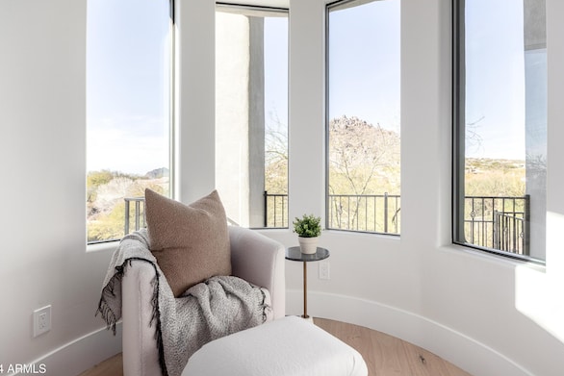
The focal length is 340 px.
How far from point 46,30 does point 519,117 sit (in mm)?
2404

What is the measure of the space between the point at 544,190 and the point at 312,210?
143cm

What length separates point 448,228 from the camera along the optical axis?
83.3 inches

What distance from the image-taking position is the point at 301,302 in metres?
2.63

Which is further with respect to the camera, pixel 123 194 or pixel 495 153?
pixel 123 194

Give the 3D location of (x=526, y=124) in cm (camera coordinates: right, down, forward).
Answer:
(123, -32, 171)

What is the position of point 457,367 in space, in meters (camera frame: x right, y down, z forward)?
(0.98, 1.00, 1.92)

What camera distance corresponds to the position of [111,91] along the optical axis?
7.17 ft

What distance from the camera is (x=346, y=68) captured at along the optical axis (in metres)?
2.64

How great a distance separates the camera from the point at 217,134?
8.80 ft

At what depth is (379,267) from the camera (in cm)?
239

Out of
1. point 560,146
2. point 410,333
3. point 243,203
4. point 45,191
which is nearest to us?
point 560,146

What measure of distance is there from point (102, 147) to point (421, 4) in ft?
7.20

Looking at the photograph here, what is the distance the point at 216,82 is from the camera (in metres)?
2.65

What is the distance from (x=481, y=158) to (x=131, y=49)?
230cm

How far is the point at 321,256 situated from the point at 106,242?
132cm

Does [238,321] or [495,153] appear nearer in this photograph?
[238,321]

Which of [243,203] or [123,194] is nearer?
[123,194]

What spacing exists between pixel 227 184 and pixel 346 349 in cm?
171

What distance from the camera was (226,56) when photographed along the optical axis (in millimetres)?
2680

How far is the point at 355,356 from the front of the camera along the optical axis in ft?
4.19

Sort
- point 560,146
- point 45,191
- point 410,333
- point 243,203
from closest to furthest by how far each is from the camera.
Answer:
point 560,146 → point 45,191 → point 410,333 → point 243,203

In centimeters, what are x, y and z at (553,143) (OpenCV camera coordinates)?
(115, -19, 145)
